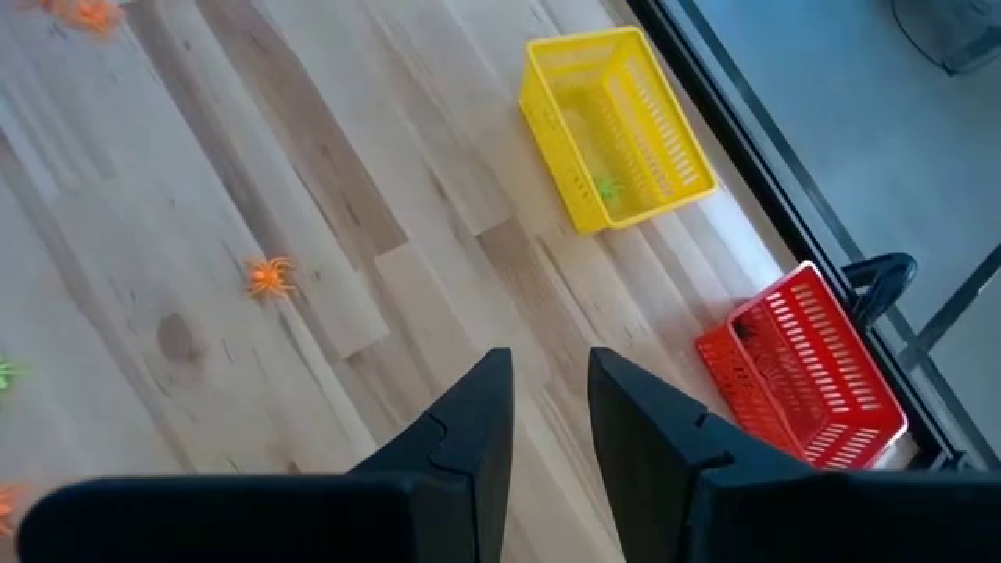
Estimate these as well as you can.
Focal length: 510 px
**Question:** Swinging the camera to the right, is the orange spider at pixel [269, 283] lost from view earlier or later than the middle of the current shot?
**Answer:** earlier

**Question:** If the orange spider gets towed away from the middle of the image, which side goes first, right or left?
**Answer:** left

